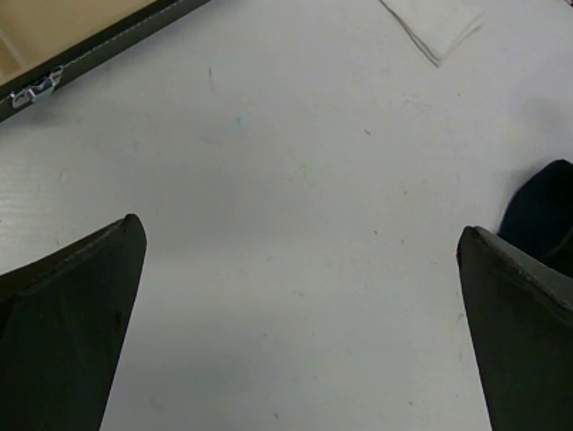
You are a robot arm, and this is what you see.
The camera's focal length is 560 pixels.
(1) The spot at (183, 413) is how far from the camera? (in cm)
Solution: 34.0 cm.
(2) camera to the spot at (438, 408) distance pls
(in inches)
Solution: 16.7 in.
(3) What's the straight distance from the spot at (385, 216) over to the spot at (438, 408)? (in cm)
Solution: 15.0 cm.
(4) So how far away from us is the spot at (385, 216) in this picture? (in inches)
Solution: 16.5 in.
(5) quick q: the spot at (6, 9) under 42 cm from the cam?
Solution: Yes.
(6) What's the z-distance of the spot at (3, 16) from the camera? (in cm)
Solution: 30.8 cm.
